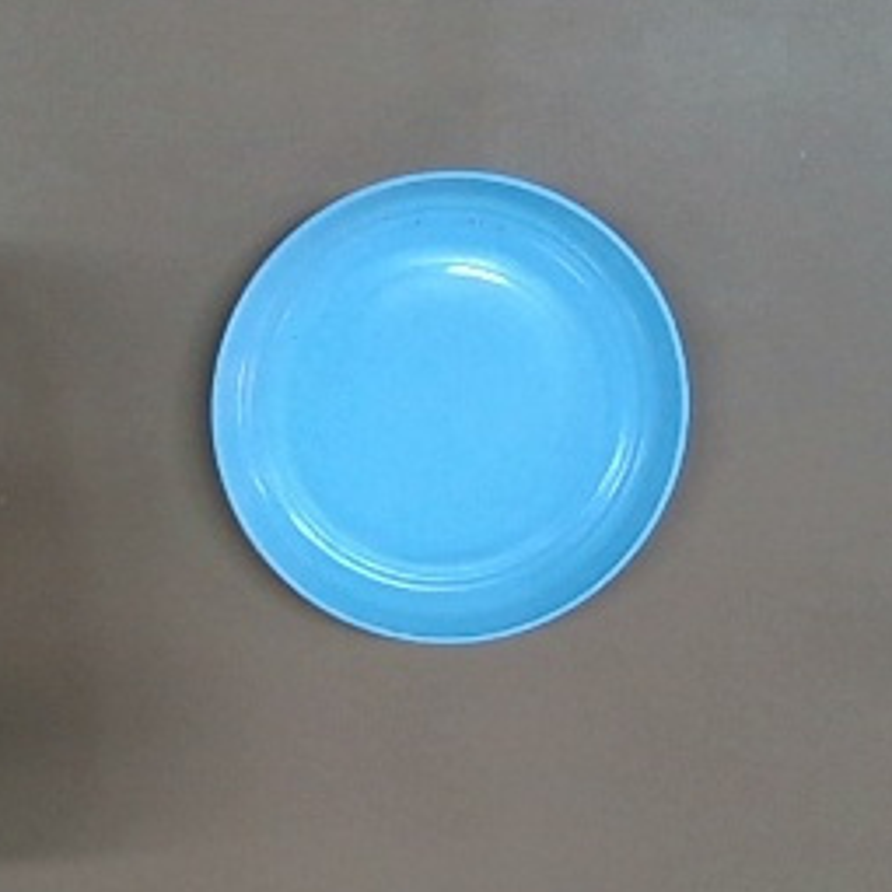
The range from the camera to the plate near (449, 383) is 578 mm.
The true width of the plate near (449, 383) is 200 mm.
